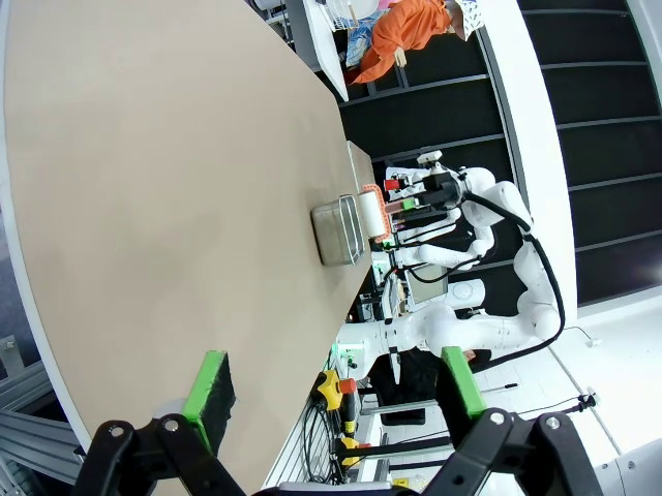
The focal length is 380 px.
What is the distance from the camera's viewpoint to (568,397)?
2988mm

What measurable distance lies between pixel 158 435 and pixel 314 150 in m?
0.736

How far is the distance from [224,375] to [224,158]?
292 millimetres

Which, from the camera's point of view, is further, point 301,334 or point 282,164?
point 282,164

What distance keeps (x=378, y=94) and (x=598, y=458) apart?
16.076 ft

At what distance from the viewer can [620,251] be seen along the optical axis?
3796mm

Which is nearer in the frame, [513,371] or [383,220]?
[383,220]

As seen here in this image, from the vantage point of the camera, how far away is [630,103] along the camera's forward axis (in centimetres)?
341.4

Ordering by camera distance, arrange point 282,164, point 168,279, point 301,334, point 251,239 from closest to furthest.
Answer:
point 168,279 < point 251,239 < point 301,334 < point 282,164

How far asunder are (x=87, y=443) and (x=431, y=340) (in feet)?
3.391

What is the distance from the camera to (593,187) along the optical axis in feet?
12.538

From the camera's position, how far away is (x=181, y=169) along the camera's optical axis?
297 mm

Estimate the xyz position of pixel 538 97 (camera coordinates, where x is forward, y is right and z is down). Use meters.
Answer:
(3.957, 2.622, -1.972)

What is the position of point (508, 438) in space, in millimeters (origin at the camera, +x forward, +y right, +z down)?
(98, 55, 57)

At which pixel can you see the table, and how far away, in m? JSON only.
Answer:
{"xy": [156, 206], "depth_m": 0.259}

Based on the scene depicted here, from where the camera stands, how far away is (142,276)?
231 millimetres

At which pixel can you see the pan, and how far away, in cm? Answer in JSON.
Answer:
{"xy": [339, 230], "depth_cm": 62.7}

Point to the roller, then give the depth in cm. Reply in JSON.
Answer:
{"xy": [370, 215], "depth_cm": 83.5}

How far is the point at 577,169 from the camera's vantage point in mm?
3873

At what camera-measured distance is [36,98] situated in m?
0.152
